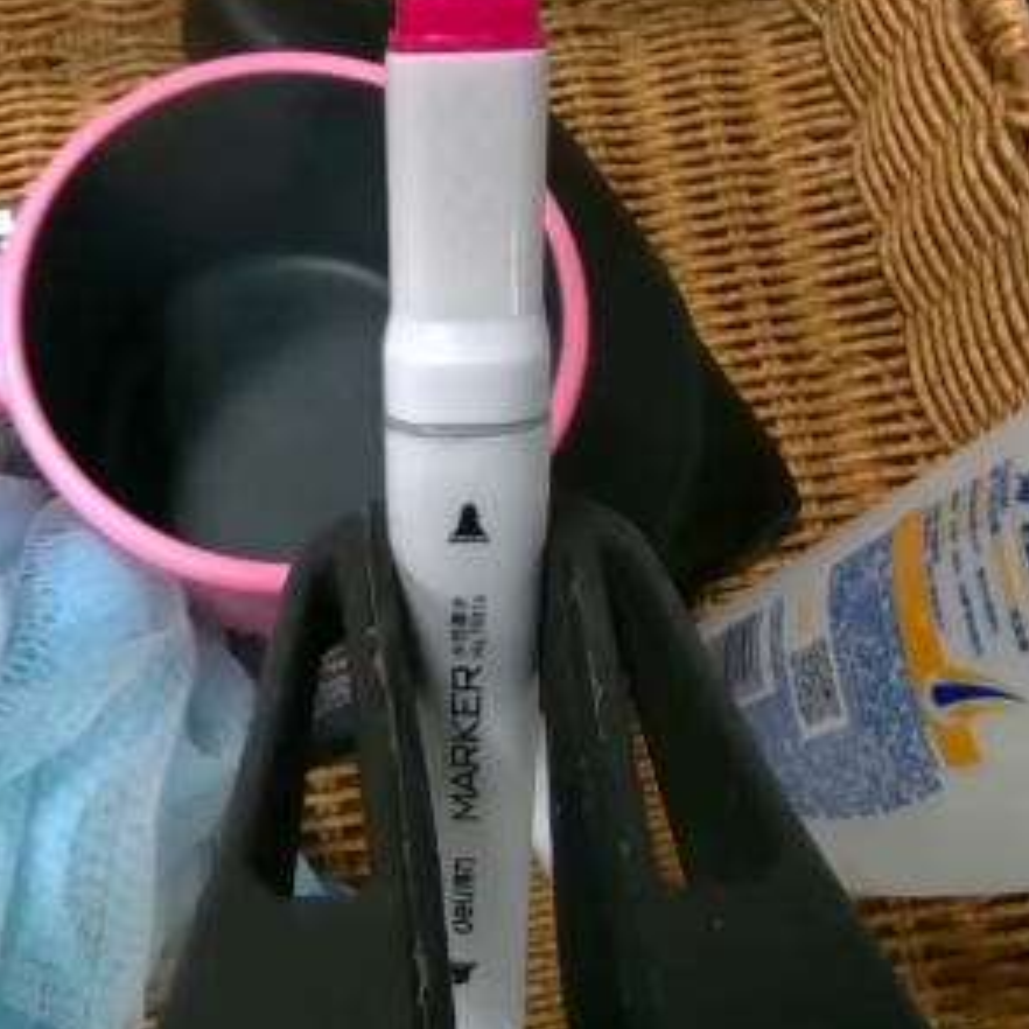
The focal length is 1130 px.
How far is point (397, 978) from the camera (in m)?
0.074
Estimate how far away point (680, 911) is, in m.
0.076
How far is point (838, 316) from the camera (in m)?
0.272
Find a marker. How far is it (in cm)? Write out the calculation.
Location: (470, 341)
Edge pixels: (390, 532), (544, 532)
Size in pixels = 544 − 390 = 154 px
Actual size ≈ 1.5 cm
Depth = focal length × actual size ÷ size in pixels = 1130 × 1.5 ÷ 154 = 11.0 cm
